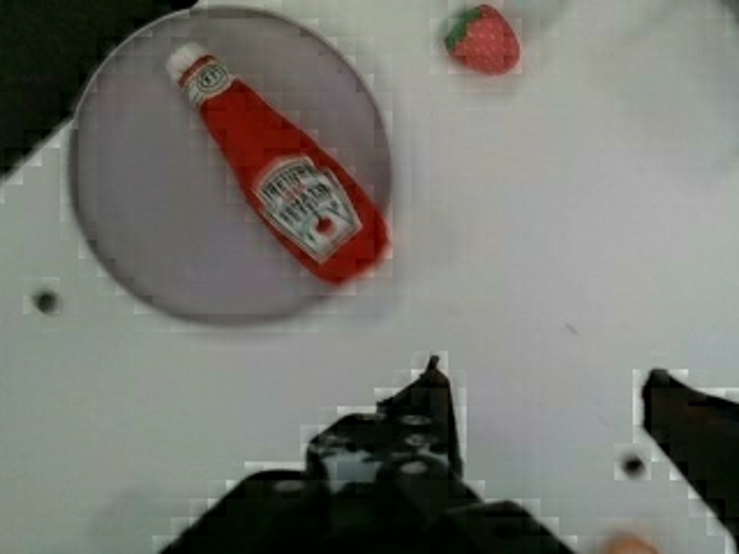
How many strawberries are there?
Just one.
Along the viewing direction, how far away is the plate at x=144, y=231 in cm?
54.4cm
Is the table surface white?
Yes, the table surface is white.
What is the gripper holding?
The gripper isn't holding anything.
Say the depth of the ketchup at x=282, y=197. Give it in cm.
47.7cm
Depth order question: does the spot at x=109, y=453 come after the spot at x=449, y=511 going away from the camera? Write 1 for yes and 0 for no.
1
